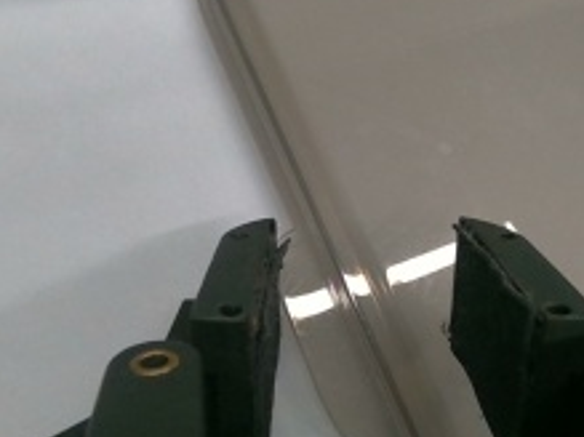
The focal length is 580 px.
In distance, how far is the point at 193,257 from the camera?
10.7cm

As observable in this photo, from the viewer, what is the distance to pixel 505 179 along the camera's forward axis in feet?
0.417

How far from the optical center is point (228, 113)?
0.401ft

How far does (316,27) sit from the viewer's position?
0.138m

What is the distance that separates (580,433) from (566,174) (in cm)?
8.0

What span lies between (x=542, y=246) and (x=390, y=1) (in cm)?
7.4

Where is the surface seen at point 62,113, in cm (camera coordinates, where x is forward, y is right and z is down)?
(12.3, -4.8, -2.2)

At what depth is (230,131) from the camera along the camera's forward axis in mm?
119

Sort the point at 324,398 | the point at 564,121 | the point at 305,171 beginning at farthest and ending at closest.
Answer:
the point at 564,121 > the point at 305,171 > the point at 324,398

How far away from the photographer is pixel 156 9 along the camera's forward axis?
0.141m

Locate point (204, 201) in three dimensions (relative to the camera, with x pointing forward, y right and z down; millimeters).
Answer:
(117, -18, -3)

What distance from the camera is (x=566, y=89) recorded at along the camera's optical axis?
14.9cm

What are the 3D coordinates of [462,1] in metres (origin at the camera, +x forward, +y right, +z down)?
(0.159, 0.047, -0.060)

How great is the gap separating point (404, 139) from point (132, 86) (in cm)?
6.1

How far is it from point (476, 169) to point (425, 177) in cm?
1.4

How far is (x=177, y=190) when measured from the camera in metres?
0.121

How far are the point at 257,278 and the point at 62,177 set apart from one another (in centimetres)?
5.9

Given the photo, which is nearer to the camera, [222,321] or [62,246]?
[222,321]

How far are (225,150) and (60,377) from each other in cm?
5.2

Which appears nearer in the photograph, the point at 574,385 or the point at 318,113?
the point at 574,385

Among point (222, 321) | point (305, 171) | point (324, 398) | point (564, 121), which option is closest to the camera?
point (222, 321)

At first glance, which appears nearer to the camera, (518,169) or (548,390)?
(548,390)

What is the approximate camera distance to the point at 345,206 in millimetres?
111
